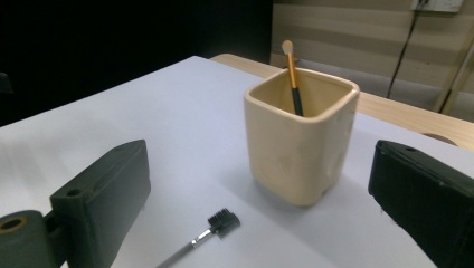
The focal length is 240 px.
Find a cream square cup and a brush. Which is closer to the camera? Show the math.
Cream square cup: pixel (296, 144), depth: about 19.1 cm
Brush: pixel (224, 221), depth: about 24.0 cm
Compare the depths: 19.1 < 24.0
Closer: cream square cup
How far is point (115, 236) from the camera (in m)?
0.065
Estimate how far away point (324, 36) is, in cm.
142.8
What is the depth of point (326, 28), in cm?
139.6
